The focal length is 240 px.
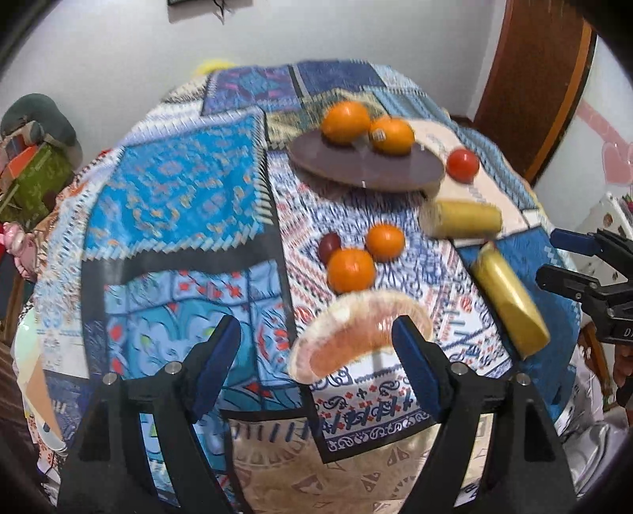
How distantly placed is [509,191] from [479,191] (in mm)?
78

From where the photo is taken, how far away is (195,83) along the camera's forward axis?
38.0 centimetres

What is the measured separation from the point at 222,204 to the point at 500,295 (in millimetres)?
284

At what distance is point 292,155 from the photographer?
0.25 meters

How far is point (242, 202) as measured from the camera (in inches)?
8.94

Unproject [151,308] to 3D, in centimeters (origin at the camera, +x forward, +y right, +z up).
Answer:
(16.6, -13.9, -4.5)

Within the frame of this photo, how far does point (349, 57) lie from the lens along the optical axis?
107.3 cm

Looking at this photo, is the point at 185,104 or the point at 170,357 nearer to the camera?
the point at 170,357

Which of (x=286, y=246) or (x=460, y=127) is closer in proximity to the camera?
(x=286, y=246)

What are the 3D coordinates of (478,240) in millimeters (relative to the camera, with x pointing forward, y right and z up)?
(227, 178, 16)

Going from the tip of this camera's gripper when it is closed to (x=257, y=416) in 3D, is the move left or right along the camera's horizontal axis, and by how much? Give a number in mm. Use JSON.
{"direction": "left", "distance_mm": 38}

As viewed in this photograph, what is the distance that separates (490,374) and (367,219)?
7.16 inches

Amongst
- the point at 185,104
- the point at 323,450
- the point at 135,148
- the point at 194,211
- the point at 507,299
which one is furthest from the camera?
the point at 185,104

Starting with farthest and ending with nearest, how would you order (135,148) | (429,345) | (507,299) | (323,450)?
(135,148) > (507,299) > (323,450) > (429,345)

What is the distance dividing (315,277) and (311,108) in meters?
0.36

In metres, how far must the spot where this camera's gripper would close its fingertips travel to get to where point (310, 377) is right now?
0.04

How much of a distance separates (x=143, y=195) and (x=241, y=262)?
0.15 metres

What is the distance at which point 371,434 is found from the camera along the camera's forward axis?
123 millimetres

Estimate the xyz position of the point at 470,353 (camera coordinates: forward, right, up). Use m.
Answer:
(0.151, 0.120, -0.077)

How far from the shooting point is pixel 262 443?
116 millimetres

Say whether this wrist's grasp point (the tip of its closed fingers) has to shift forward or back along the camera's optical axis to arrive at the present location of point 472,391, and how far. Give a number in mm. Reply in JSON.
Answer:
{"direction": "back", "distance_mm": 74}

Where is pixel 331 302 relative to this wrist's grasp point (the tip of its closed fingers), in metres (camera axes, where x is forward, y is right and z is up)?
(0.053, 0.011, -0.002)

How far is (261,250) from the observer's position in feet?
0.65

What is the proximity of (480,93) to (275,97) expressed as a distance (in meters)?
2.14

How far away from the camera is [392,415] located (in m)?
0.13

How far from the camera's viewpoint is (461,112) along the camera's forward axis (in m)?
1.67
